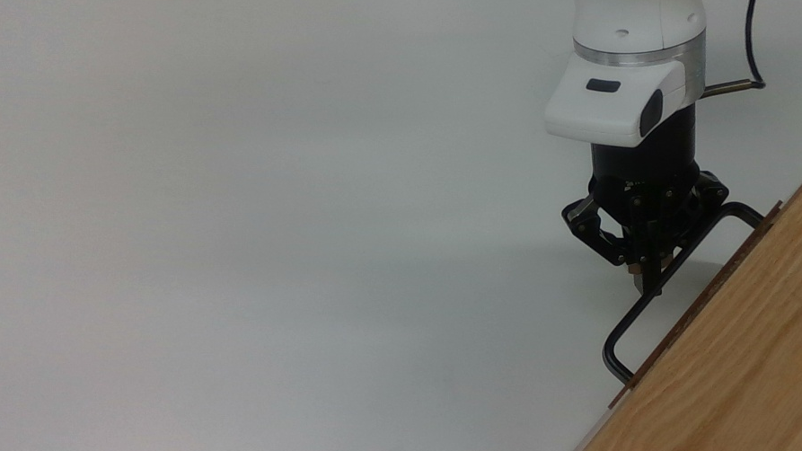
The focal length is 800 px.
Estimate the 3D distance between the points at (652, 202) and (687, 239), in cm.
5.0
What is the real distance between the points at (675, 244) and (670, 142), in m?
0.115
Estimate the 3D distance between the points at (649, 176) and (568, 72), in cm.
9.6
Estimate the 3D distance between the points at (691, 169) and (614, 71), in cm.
12.5
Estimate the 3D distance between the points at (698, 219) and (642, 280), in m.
0.068
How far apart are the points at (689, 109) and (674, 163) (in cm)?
3.9
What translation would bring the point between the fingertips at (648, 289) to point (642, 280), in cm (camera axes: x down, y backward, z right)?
-0.9, 1.6, -0.8
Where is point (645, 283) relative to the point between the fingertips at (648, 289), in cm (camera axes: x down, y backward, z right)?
-0.7, 1.9, -0.7
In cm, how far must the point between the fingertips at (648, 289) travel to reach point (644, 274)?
2.9
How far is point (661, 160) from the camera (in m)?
0.552
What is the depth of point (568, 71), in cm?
52.6
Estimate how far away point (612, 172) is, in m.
0.569
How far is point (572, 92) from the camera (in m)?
0.510
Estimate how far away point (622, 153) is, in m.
0.554
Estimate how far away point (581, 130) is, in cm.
49.7
